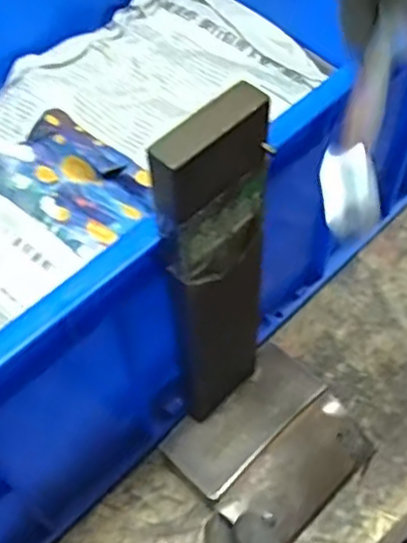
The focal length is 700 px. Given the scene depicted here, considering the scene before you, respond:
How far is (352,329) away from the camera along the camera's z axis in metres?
0.49

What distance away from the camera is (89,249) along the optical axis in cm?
48.9

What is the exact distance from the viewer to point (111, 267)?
275 millimetres

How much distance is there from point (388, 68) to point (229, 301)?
133mm

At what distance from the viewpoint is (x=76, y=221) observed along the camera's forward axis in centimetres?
49.9

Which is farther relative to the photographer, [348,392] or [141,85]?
[141,85]

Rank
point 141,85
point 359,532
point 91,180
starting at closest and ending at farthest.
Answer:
point 359,532, point 91,180, point 141,85

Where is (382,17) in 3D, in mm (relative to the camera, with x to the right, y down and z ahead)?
(66, -93, 253)

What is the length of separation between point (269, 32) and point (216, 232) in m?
0.39

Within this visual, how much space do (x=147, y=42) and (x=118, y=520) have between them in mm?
394

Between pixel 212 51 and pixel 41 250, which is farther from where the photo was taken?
pixel 212 51

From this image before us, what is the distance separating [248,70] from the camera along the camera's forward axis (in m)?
0.59

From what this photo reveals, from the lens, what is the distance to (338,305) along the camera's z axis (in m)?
0.50

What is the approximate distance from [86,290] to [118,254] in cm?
1.9

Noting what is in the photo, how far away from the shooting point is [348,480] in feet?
1.41

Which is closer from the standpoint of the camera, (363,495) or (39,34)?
(363,495)

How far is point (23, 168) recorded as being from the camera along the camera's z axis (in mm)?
530

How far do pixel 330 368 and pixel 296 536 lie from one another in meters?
0.12

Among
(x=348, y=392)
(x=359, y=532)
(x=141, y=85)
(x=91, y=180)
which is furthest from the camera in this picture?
(x=141, y=85)

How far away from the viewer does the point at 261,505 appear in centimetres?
39.9

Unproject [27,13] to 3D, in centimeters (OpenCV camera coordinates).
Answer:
(-15.9, -23.3, 62.9)

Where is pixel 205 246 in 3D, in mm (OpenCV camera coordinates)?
(1, -10, 280)

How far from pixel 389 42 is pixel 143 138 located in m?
0.31
